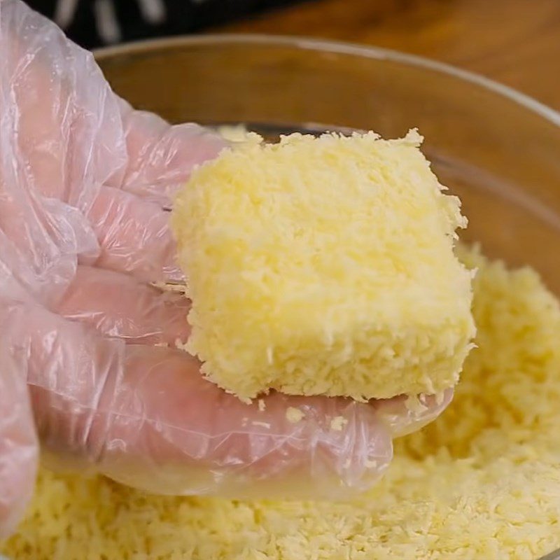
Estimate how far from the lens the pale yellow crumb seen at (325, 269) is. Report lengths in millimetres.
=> Maybe 229 millimetres.
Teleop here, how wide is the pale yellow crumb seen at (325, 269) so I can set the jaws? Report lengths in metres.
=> Something like 0.052 metres.
